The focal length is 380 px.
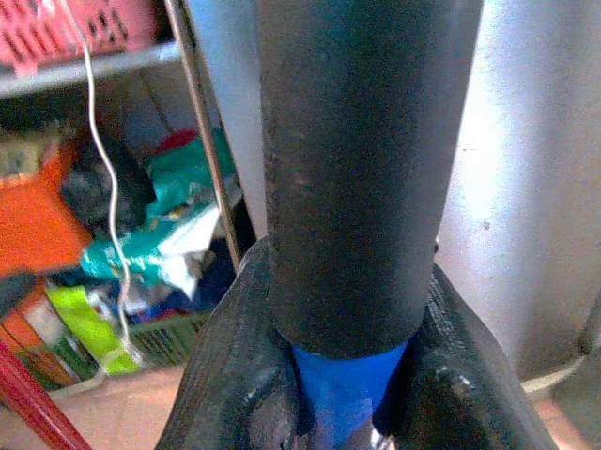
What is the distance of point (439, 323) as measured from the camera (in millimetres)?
63

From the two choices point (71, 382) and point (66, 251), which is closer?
point (66, 251)

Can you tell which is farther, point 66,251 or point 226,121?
point 66,251

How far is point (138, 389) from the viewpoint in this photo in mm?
1050

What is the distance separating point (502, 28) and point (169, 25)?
1.593ft

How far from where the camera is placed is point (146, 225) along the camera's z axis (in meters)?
0.803

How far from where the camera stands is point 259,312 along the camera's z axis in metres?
0.064

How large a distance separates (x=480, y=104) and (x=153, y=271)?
60.6cm

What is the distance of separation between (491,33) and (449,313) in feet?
1.382

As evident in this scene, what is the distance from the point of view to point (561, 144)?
18.78 inches

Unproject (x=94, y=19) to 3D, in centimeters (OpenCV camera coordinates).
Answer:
(-29.4, -29.3, 55.1)

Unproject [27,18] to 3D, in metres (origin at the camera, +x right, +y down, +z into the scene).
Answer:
(-0.381, -0.287, 0.542)

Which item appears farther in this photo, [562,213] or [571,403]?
[571,403]

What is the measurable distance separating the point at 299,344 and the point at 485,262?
1.967 feet

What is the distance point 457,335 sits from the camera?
0.201ft

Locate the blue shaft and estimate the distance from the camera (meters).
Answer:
(343, 389), 0.061 meters

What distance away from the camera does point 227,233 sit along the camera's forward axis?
2.631ft

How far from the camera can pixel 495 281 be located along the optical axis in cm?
61.4
